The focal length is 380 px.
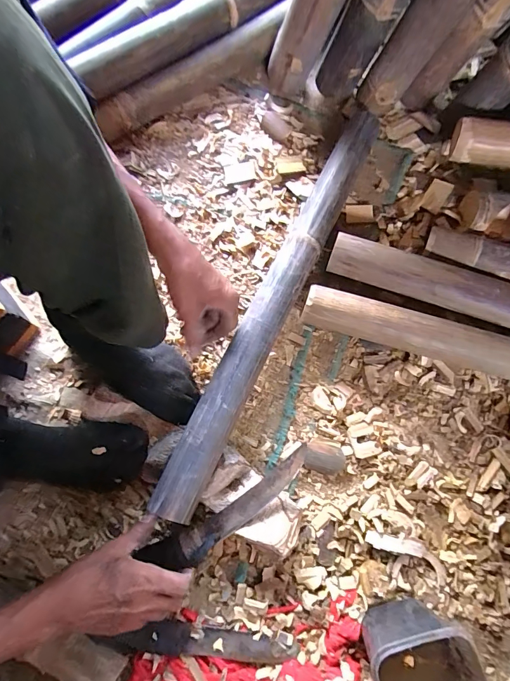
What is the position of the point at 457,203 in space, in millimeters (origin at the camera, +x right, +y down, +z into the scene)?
(327, -220, 611)

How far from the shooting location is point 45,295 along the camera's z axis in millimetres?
387

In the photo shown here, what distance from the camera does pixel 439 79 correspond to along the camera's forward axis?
0.597 m

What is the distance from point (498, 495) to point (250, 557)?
1.180ft

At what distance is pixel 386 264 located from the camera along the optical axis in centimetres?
54.3

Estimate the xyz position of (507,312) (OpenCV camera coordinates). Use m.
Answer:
(0.360, -0.040, 0.532)

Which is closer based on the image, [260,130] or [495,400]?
[495,400]

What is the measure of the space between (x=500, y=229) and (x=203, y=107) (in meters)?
0.533

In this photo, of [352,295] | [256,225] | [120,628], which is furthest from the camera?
[256,225]

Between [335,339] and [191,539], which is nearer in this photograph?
[191,539]

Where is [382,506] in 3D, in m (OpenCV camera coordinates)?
(0.181, 0.235, 0.525)

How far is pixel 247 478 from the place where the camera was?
0.508 meters

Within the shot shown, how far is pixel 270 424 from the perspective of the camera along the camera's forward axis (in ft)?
1.832

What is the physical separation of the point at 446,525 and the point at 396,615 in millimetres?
140

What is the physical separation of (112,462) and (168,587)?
0.545ft

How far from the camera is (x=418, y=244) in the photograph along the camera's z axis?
0.601 metres

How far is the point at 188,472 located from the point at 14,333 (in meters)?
0.334

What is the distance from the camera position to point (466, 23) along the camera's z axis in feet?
1.677

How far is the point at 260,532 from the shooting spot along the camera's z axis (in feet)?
1.564

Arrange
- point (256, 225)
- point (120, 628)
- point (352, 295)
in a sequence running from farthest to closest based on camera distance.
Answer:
point (256, 225), point (352, 295), point (120, 628)

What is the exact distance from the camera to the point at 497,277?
0.543 meters

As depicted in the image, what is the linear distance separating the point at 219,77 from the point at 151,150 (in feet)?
0.558

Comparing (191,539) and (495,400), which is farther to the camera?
(495,400)
